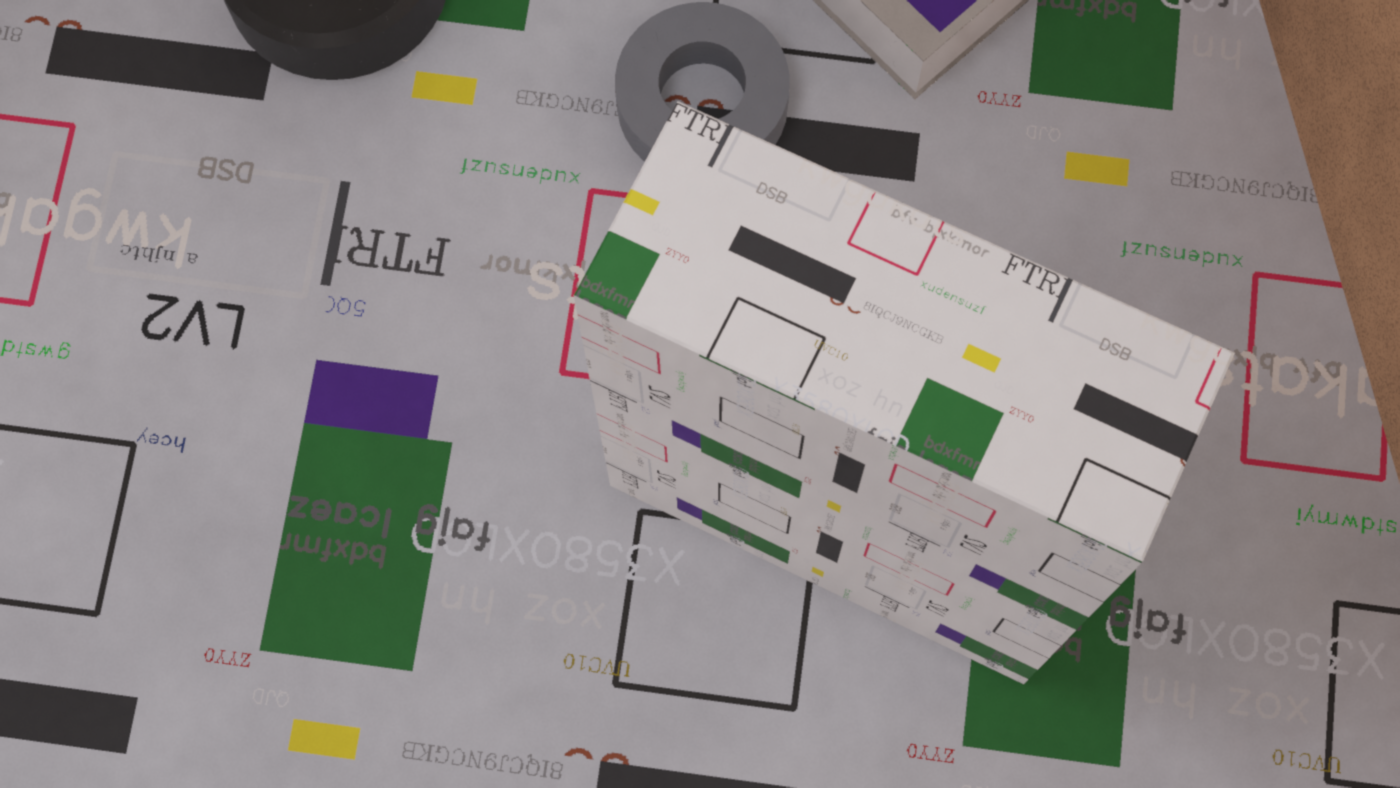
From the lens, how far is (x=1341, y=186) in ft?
2.455

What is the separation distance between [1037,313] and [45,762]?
386mm

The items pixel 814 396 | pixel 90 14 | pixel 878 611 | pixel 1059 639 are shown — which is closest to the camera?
pixel 814 396

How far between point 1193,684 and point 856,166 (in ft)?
0.729

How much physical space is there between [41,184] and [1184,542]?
43.5 centimetres

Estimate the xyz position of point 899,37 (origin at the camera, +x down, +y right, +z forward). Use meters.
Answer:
(-0.128, 0.072, 0.757)

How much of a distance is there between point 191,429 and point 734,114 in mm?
225

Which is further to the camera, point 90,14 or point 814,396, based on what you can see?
point 90,14

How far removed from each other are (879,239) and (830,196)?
0.057 ft

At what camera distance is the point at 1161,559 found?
29.04 inches

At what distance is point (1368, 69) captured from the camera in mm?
705

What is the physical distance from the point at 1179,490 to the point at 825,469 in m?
0.208

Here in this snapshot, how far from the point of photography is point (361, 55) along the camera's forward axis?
2.528 feet

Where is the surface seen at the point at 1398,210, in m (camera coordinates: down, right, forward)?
(-0.061, 0.232, 0.701)

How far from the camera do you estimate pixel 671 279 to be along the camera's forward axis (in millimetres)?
546

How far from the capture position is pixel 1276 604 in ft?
2.405

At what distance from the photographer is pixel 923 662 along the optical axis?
72.8 cm

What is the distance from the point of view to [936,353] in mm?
540

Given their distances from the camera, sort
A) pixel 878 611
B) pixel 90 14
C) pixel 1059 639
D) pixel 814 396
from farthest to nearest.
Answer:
pixel 90 14, pixel 878 611, pixel 1059 639, pixel 814 396

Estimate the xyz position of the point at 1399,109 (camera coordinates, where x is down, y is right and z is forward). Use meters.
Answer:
(-0.092, 0.227, 0.685)

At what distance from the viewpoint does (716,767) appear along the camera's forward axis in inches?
28.28

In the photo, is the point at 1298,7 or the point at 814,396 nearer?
the point at 814,396
